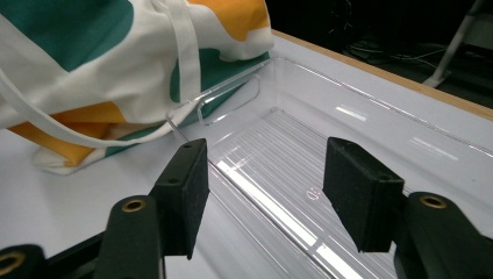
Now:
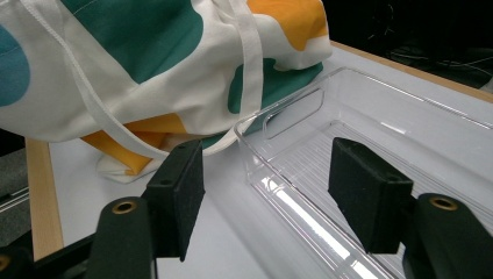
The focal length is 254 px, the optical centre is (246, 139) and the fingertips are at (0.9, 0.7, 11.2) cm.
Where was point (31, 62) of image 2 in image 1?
out of view
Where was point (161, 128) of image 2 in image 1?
[99, 118]
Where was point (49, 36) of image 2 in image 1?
out of view
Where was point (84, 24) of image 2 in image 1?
out of view
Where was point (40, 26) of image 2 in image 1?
out of view
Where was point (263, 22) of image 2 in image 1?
[197, 12]
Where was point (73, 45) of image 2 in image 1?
out of view
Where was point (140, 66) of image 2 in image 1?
[69, 54]
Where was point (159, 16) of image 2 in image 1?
[88, 3]
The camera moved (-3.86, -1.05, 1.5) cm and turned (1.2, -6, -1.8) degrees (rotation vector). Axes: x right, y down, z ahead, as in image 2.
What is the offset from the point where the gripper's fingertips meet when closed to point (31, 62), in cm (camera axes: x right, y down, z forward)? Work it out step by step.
In image 1: out of view, so can't triangulate
Estimated depth: about 18.5 cm
Right of the camera: about -15.8 cm
Down from the camera: about -5.7 cm
From the fingertips = (right, down, depth) - fingertips = (-15.8, -5.7, 18.5) - (0.9, 0.7, 11.2) = (-16.7, -6.4, 7.3) cm
Between the fingers? no
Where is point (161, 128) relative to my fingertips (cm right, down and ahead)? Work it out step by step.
In image 1: (99, 118)
Lens distortion: small
With the camera's turn undone = (99, 118) rotated by (-1.2, 6, 1.8) degrees = (133, 120)
Shift in x = 133 - 161 = -28 px
Pixels from centre = 133 - 246 = -113 px
Depth = (focal length * move right - pixels from centre * move ahead) / shift = (254 * (-3.86) - (-113) * 1.5) / (-28) = (-980.44 - (-169.5)) / (-28) = -810.94 / (-28) = 29.0 cm
Right of the camera = (x - centre x) * depth / focal length = (161 - 246) * 29.0 / 254 = -9.7 cm
Down from the camera = (y - centre y) * depth / focal length = (128 - 139) * 29.0 / 254 = -1.3 cm
From the fingertips = (right, down, depth) - fingertips = (-9.7, -1.3, 29.0) - (0.9, 0.7, 11.2) = (-10.6, -2.0, 17.8) cm
Between the fingers? no
